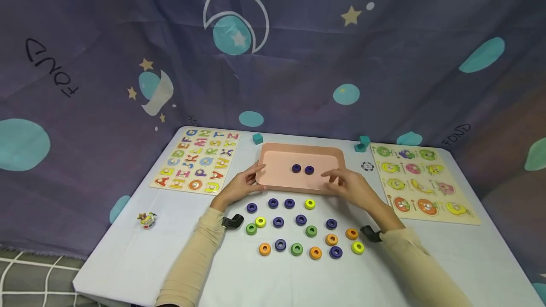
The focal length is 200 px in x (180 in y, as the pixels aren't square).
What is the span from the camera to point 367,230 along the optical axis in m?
0.465

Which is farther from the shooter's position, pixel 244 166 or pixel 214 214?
pixel 244 166

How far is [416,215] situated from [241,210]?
47.2cm

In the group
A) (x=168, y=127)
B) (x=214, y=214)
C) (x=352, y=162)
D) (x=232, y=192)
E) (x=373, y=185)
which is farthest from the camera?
(x=168, y=127)

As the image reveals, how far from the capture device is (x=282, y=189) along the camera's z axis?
606 millimetres

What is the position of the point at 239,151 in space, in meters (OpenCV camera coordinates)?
(-0.096, -0.008, 0.703)

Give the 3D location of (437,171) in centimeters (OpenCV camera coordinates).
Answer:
(54.1, 6.2, 63.2)

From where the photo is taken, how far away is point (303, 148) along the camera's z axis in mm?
716

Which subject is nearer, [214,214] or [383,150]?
[214,214]

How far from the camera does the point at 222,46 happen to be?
1.677ft

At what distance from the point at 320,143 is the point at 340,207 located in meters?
0.278

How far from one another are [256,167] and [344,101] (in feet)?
1.136

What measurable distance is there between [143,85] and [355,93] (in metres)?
0.621

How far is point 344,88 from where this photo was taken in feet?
1.877

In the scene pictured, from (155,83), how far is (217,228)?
0.517m

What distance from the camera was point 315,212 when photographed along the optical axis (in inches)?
21.63

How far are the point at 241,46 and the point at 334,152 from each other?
0.464 m

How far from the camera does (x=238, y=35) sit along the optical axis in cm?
49.3

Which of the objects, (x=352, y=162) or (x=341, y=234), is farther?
(x=352, y=162)

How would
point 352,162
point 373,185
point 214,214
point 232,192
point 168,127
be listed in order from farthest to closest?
1. point 168,127
2. point 352,162
3. point 373,185
4. point 232,192
5. point 214,214

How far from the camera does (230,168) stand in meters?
0.656

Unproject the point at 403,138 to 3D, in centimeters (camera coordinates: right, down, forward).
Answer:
(48.2, -5.7, 70.6)

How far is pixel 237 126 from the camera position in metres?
0.762
